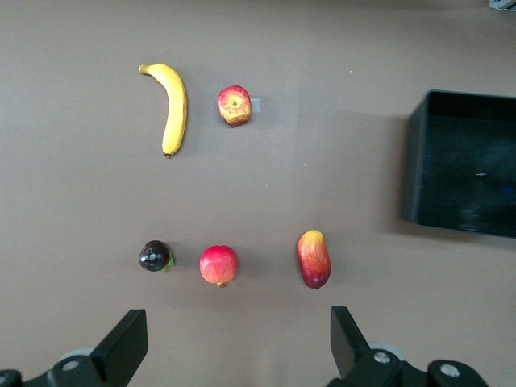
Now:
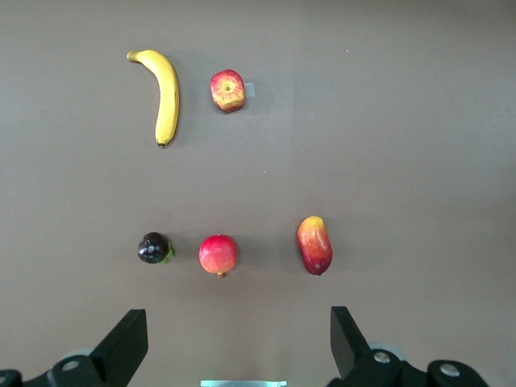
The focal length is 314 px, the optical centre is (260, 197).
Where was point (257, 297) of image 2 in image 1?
[255, 309]
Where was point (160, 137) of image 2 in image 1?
[166, 147]
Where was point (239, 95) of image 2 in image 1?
[246, 110]
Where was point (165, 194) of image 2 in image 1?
[169, 203]
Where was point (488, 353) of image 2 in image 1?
[484, 374]
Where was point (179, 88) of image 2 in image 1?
[187, 101]
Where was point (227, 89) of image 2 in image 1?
[234, 104]
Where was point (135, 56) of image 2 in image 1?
[146, 69]
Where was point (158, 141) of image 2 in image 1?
[164, 151]
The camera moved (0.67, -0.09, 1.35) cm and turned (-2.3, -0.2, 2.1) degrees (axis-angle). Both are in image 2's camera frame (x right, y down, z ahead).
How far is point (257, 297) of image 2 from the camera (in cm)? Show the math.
In image 1: (255, 309)
Lens distortion: small
Corrected for the turn = (255, 309) rotated by (2.3, 0.2, -2.1) degrees = (260, 295)
Parallax in x = 260 - 257 = 3 px, too small to triangulate
Depth by eye: about 68.7 cm
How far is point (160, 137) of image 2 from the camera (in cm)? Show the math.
In image 1: (166, 147)
Lens distortion: small
Corrected for the turn = (166, 147) rotated by (2.3, 0.2, -2.1) degrees = (165, 138)
Parallax in x = 165 - 160 = 5 px, too small to triangulate
Depth by eye: about 61.4 cm
